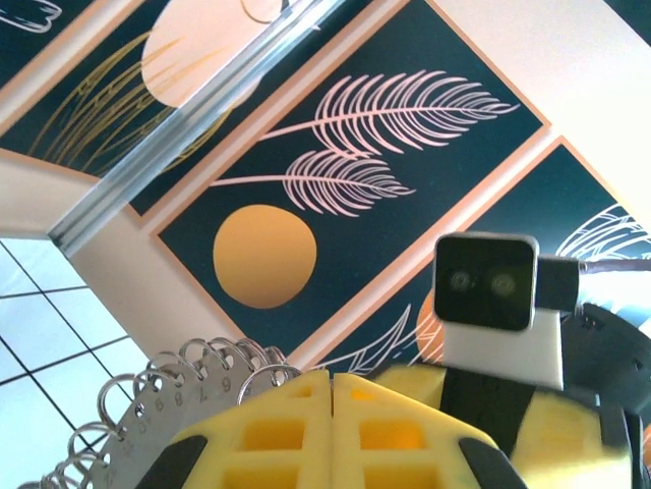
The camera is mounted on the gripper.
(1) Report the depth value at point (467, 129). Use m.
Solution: Its depth is about 0.67 m.
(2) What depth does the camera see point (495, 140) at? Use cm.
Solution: Depth: 67 cm.
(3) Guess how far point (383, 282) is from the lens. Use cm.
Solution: Roughly 68 cm.
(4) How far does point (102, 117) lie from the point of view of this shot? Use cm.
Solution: Roughly 55 cm.
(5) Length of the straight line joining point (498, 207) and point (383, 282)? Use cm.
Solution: It's about 23 cm.
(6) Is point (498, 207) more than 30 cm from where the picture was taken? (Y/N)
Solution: Y.
